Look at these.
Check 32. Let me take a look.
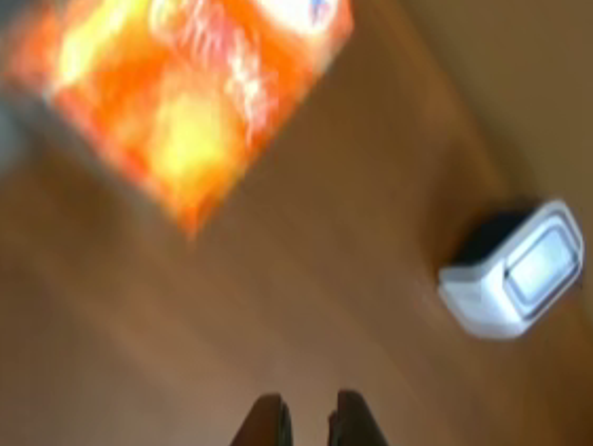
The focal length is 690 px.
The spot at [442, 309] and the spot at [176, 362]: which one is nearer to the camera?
spot at [176, 362]
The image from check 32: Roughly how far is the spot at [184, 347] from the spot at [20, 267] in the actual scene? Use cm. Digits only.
13.3
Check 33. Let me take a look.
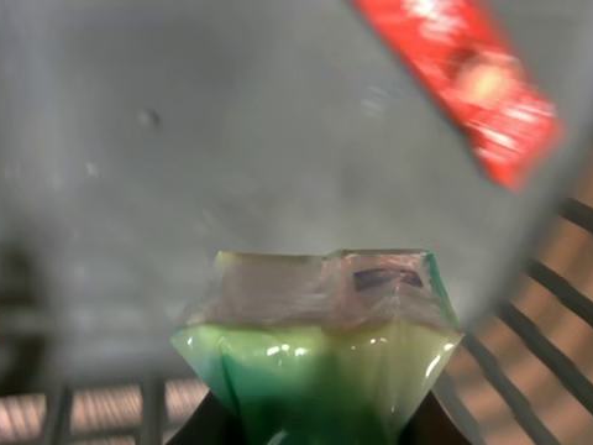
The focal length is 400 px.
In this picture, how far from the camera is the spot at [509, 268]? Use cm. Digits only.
19.9
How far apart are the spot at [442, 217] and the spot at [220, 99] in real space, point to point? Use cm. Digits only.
11.2
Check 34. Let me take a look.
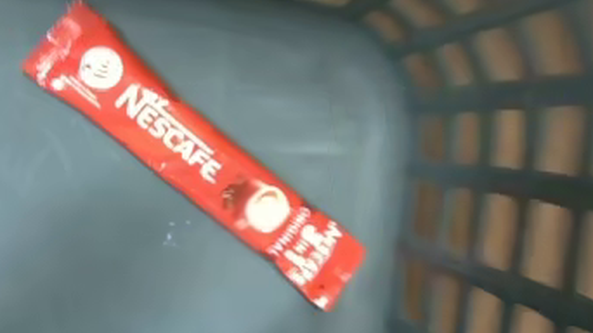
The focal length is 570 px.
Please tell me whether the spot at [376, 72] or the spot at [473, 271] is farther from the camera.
spot at [376, 72]
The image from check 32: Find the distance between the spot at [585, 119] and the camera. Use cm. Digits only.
60.0
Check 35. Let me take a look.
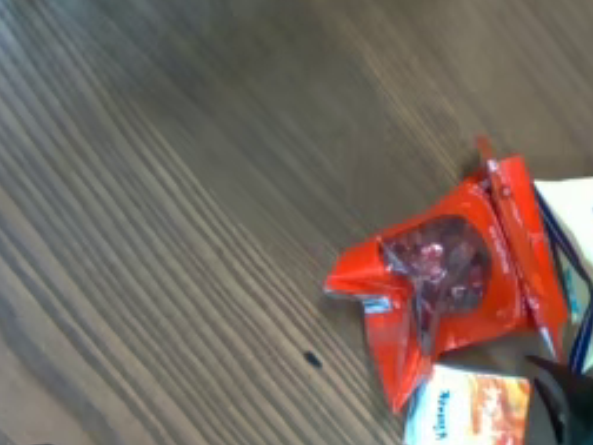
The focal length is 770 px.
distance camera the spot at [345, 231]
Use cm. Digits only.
45.7
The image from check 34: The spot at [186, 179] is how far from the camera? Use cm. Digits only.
22.5
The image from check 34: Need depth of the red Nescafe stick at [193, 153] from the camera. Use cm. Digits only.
22.2
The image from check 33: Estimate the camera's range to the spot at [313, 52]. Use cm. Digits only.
13.4
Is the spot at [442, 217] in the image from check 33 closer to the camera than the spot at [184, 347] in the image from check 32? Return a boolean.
True
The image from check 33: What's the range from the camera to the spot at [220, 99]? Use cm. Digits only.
13.6
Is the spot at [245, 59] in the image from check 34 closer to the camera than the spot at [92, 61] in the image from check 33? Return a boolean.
False
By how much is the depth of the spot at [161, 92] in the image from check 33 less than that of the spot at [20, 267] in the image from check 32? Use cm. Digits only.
29.5
